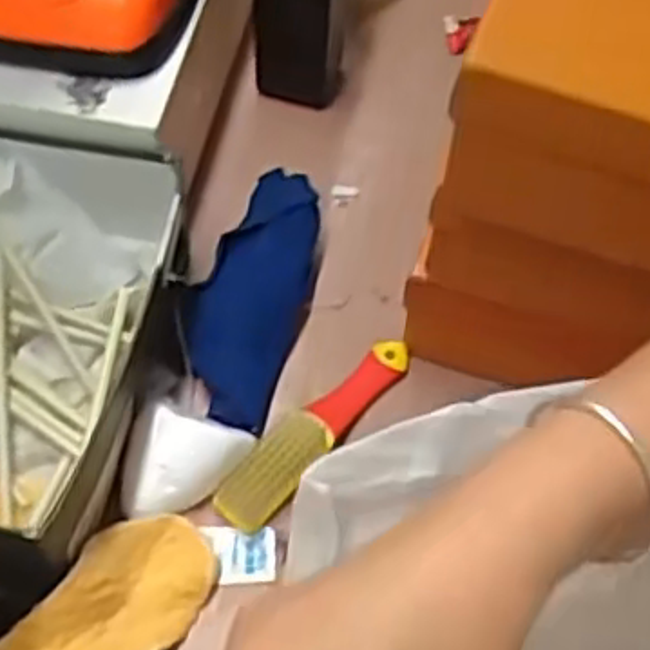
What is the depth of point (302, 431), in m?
0.623
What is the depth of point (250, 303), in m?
0.631
